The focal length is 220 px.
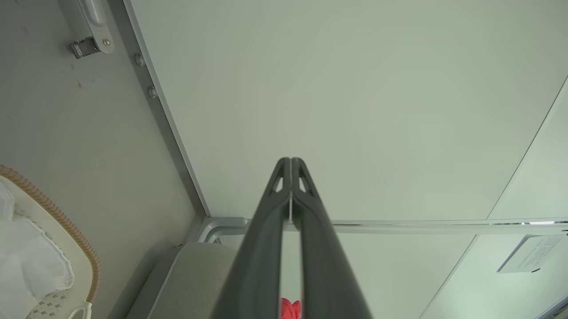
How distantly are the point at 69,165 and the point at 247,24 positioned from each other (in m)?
0.513

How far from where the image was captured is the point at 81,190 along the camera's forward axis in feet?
1.560

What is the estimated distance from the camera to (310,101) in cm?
61.9

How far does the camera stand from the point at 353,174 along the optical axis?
751 millimetres

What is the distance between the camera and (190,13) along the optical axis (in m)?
0.522

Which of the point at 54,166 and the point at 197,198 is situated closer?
the point at 54,166

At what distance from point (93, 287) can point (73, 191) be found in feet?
0.752

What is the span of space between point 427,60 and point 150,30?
0.702 metres

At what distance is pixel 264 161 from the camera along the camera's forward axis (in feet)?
2.493

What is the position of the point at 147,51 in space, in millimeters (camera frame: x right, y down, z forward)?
(-376, -274, 579)

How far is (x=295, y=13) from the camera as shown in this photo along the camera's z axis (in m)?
0.503

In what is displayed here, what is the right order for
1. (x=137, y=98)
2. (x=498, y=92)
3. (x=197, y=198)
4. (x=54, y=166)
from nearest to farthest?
(x=54, y=166) → (x=498, y=92) → (x=137, y=98) → (x=197, y=198)

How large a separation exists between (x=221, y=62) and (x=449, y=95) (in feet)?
1.986

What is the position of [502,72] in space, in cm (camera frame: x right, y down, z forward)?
(52.8, -19.2, 50.8)

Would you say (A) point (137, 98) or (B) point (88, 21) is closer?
(B) point (88, 21)

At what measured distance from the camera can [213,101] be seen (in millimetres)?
648

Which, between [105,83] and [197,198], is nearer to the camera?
[105,83]

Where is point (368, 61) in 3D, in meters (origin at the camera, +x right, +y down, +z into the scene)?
(0.207, -0.224, 0.539)

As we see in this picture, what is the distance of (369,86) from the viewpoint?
57.3 centimetres

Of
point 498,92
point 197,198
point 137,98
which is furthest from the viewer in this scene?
point 197,198

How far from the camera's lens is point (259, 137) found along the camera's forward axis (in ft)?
2.314

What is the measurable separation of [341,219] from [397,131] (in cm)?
44.2

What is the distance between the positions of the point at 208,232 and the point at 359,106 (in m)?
0.796
